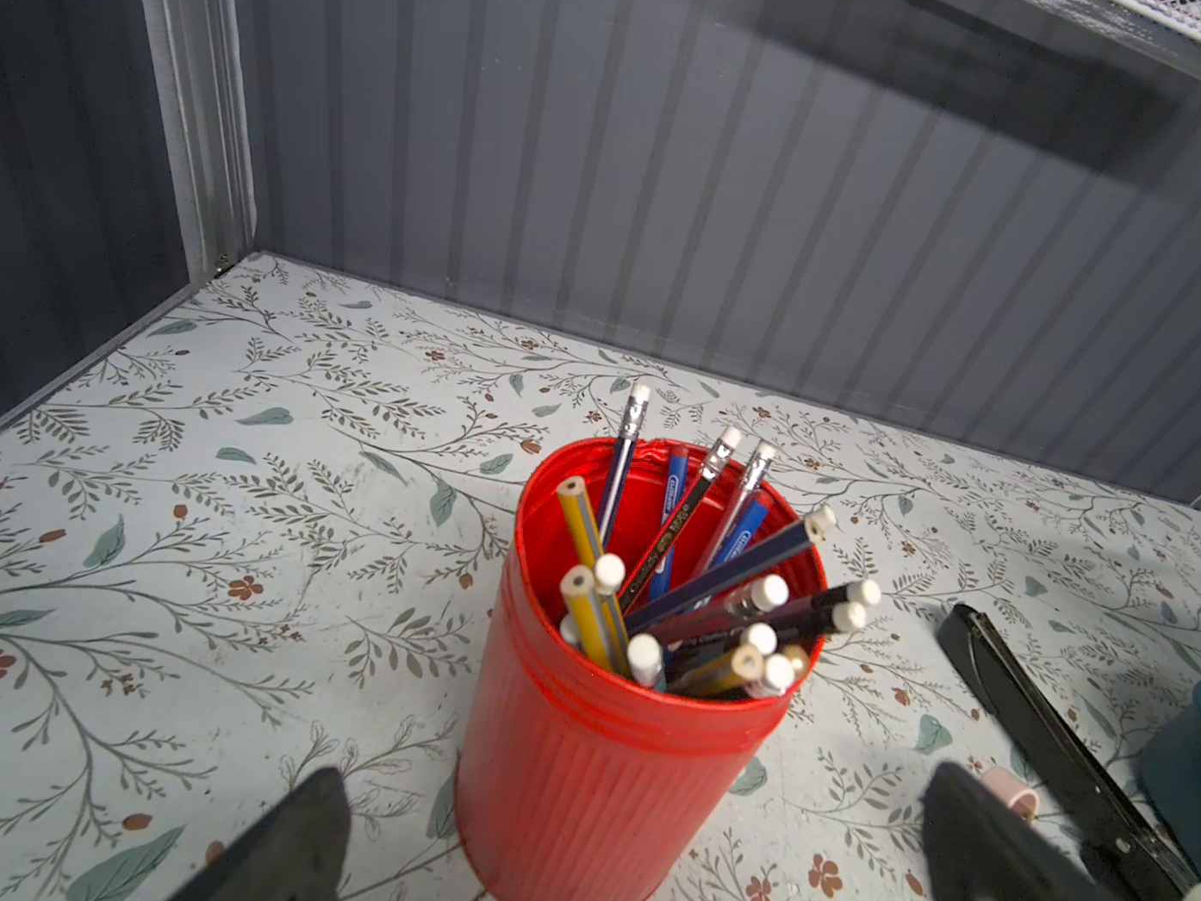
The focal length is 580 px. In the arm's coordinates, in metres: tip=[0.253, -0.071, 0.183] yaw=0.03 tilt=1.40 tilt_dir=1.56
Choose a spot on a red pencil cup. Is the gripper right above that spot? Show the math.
Red pencil cup: at (595, 773)
Spot straight below the gripper: below the picture
Error right in the picture ≈ 0.006 m
Error up in the picture ≈ 0.035 m
Picture right, in the arm's axes = (cos(yaw), sin(yaw)) = (cos(0.03), sin(0.03)) = (1.000, 0.030)
Picture up, in the arm's axes = (-sin(yaw), cos(yaw)) = (-0.030, 1.000)
Move = error right × picture right + error up × picture up = 0.006 × (1.000, 0.030) + 0.035 × (-0.030, 1.000) = (0.005, 0.035) m
New position = tip + move = (0.253, -0.071) + (0.005, 0.035) = (0.258, -0.036) m
Length of the move = √(0.005² + 0.035²) = 0.035 m
Lined up (within 0.02 m)? 0.035 ≥ 0.02, so no
